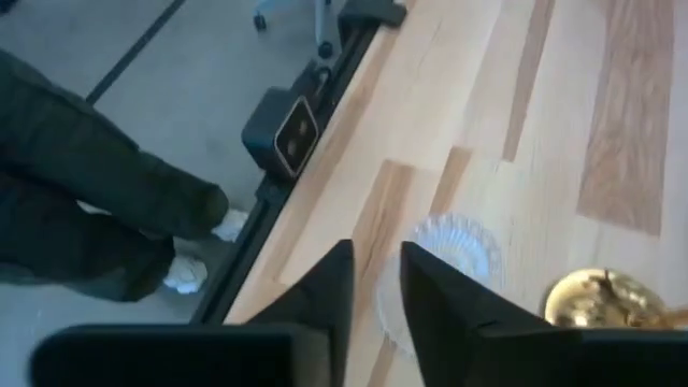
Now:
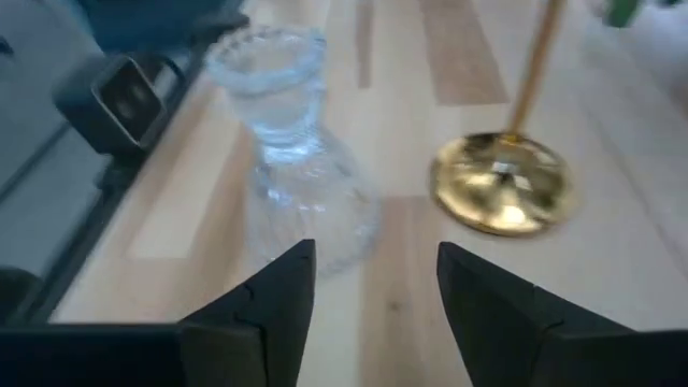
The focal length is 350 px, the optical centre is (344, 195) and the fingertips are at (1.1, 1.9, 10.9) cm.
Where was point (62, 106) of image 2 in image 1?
[247, 145]
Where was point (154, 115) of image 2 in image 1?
[310, 142]
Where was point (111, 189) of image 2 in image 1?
[267, 205]
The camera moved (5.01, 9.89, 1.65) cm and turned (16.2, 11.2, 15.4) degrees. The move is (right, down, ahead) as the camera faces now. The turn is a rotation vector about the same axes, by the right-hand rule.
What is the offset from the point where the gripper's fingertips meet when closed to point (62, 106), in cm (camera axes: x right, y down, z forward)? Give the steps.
In image 1: (247, 145)
Lens distortion: small
With the camera's turn undone = (247, 145) rotated by (-16.2, -11.2, -15.4) degrees = (170, 284)
Parallax in y = 284 − 106 = 178 px
Pixels from centre = 284 − 195 = 89 px
Depth = (focal length × move down − pixels from centre × move ahead) ÷ parallax = (350 × 9.89 − 89 × 1.65) ÷ 178 = (3461.5 − 146.85) ÷ 178 = 3314.65 ÷ 178 = 18.6 cm
Right of the camera ≈ -15.2 cm
Down from the camera ≈ -4.7 cm
Offset = (right, down, depth) − fingertips = (-15.2, -4.7, 18.6) − (1.1, 1.9, 10.9) = (-16.3, -6.6, 7.7) cm
Would closing now pinch that exact spot? no
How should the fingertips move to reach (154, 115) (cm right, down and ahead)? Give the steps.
In image 1: (310, 142)
Lens distortion: small
With the camera's turn undone = (310, 142) rotated by (-16.2, -11.2, -15.4) degrees = (239, 262)
Parallax in y = 262 − 115 = 147 px
Pixels from centre = 262 − 195 = 67 px
Depth = (focal length × move down − pixels from centre × move ahead) ÷ parallax = (350 × 9.89 − 67 × 1.65) ÷ 147 = (3461.5 − 110.55) ÷ 147 = 3350.95 ÷ 147 = 22.8 cm
Right of the camera = (x − centre x) × depth ÷ focal length = (154 − 344) × 22.8 ÷ 350 = -12.4 cm
Down from the camera = (y − centre y) × depth ÷ focal length = (115 − 195) × 22.8 ÷ 350 = -5.2 cm
Offset = (right, down, depth) − fingertips = (-12.4, -5.2, 22.8) − (1.1, 1.9, 10.9) = (-13.5, -7.1, 11.9) cm
Would closing now pinch that exact spot? no
